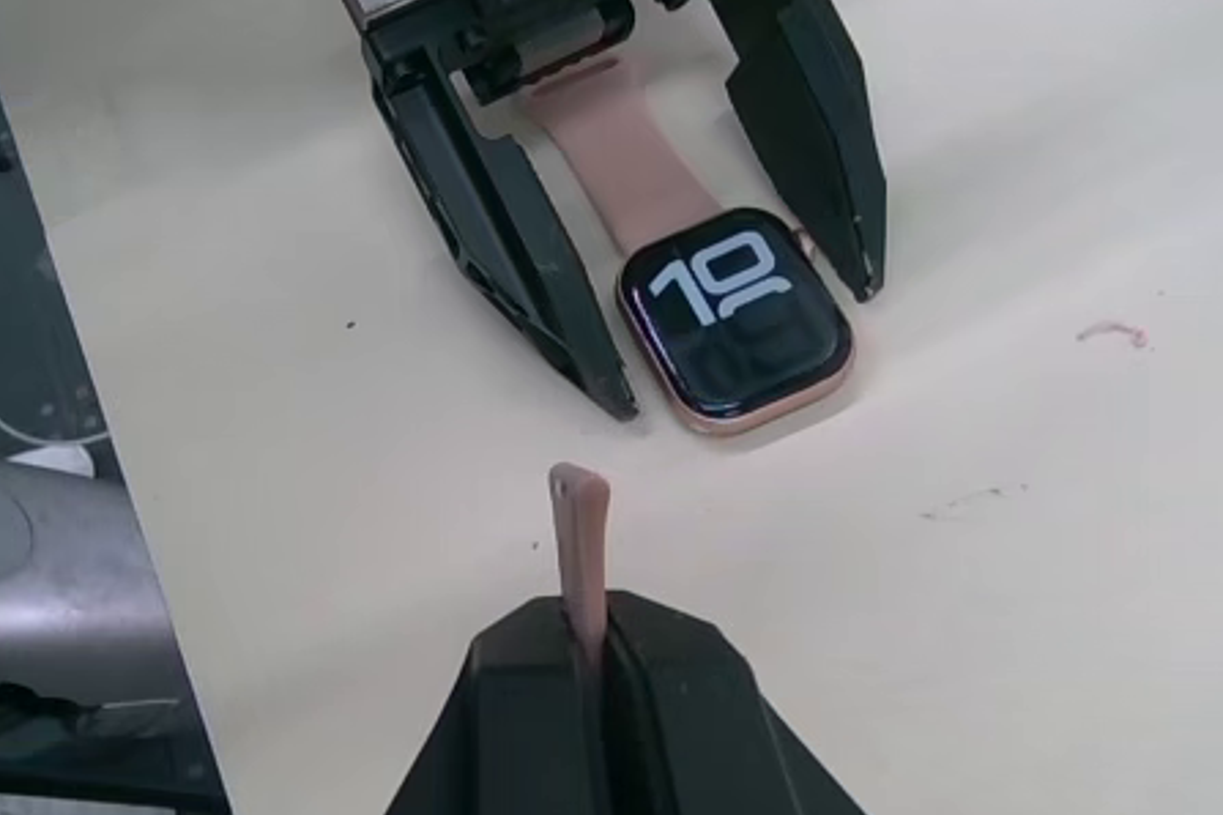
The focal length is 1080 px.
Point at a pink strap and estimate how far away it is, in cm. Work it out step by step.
Location: (595, 113)
Edges: (581, 179), (657, 130)
Apparent size = √((657 - 581)² + (179 - 130)²) = 90 px
Physical size ≈ 1.9 cm
Distance = focal length × physical size / apparent size = 1080 × 1.9 / 90 = 22.8 cm
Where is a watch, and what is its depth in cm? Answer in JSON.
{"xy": [740, 329], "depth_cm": 19.0}
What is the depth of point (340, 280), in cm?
22.4
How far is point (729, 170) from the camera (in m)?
0.217
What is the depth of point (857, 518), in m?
0.180
